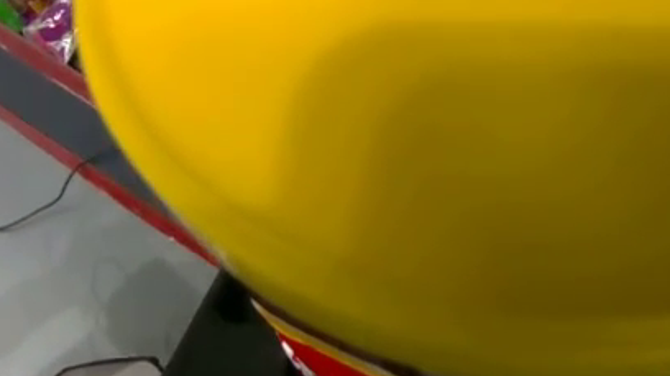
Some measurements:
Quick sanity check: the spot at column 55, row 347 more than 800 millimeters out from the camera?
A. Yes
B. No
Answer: A
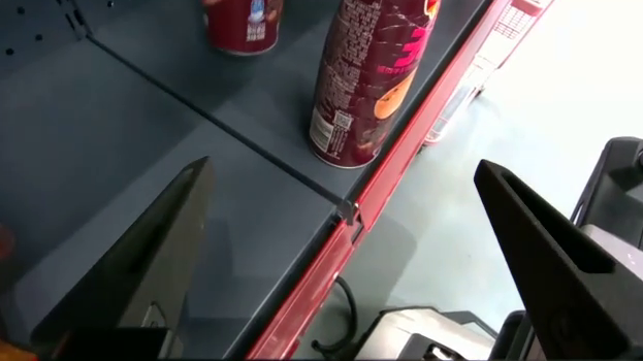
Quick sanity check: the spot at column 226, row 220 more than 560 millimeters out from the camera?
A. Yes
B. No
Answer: B
